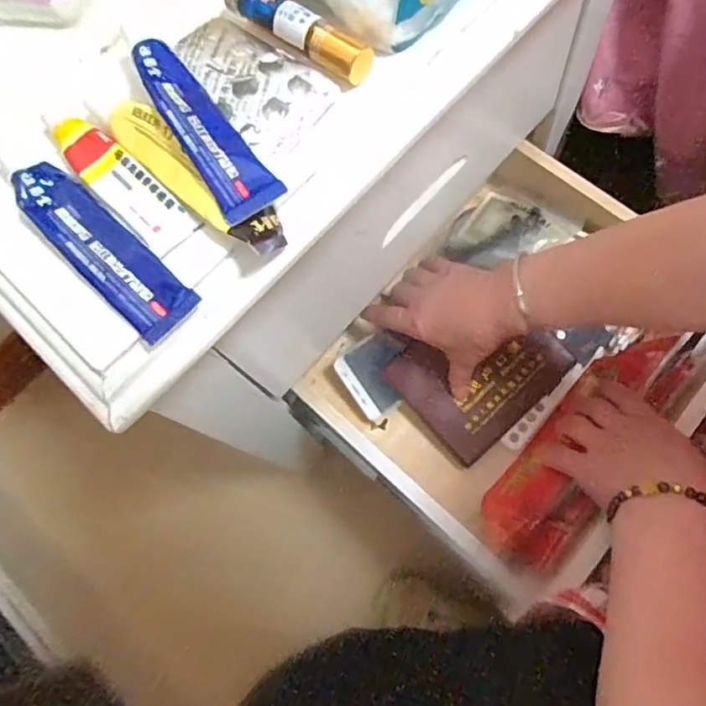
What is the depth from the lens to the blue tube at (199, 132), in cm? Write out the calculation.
Edges: (149, 38), (259, 215)
Real span across the line of sight: about 9.4 cm
Span in pixels = sqrt((259 - 149)^2 + (215 - 38)^2) = 208 px
Focal length: about 570 px
Depth = focal length * real span / span in pixels = 570 * 9.4 / 208 = 25.8 cm
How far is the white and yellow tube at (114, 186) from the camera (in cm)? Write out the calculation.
Edges: (59, 121), (182, 242)
Real span across the line of sight: about 7.9 cm
Span in pixels = sqrt((182 - 59)^2 + (242 - 121)^2) = 173 px
Depth = focal length * real span / span in pixels = 570 * 7.9 / 173 = 26.0 cm
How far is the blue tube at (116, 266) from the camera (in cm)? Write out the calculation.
Edges: (19, 169), (176, 327)
Real span across the line of sight: about 9.7 cm
Span in pixels = sqrt((176 - 19)^2 + (327 - 169)^2) = 223 px
Depth = focal length * real span / span in pixels = 570 * 9.7 / 223 = 24.8 cm
